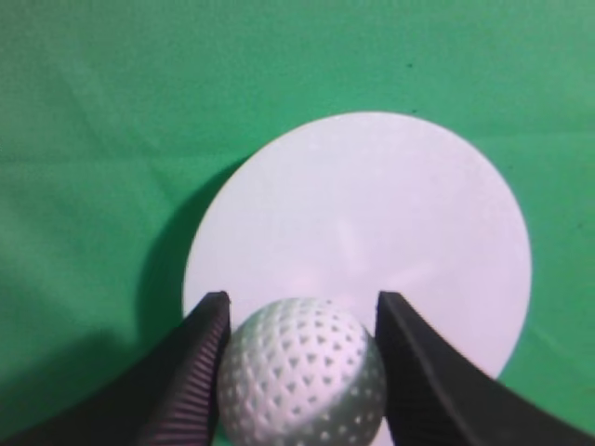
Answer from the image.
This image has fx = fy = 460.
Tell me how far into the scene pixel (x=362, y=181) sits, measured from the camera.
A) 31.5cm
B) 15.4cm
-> B)
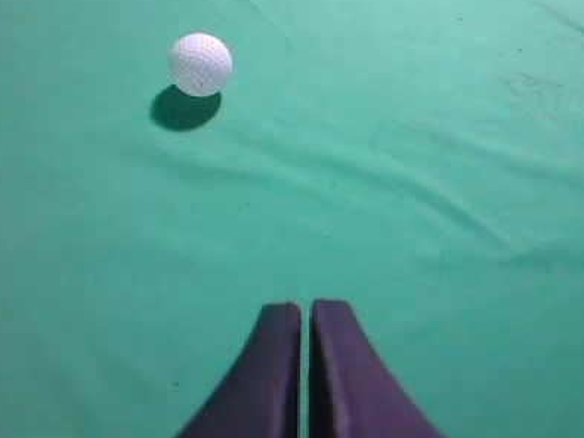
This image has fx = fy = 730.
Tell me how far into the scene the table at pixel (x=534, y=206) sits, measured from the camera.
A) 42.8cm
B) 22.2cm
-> A)
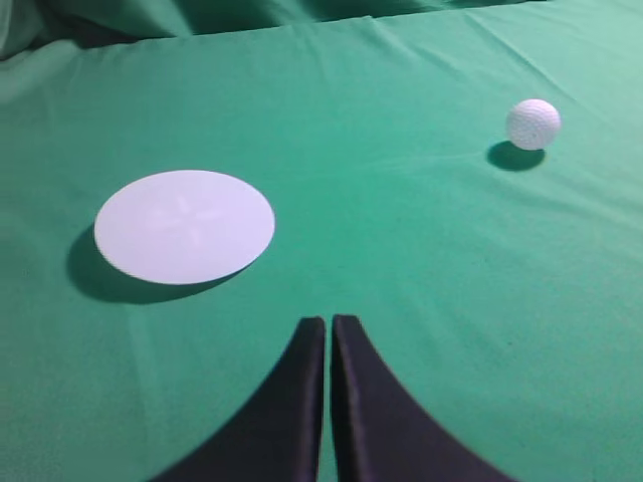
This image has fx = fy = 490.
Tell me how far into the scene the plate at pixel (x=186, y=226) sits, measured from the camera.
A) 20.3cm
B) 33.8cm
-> B)
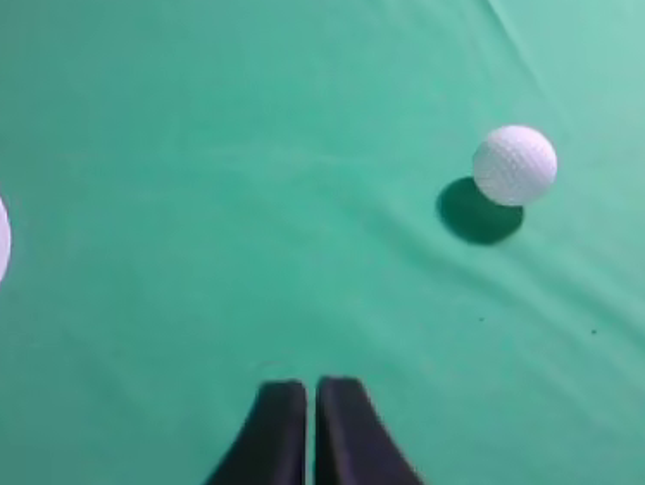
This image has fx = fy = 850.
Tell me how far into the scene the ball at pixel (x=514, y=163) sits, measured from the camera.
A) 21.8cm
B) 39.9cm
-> B)
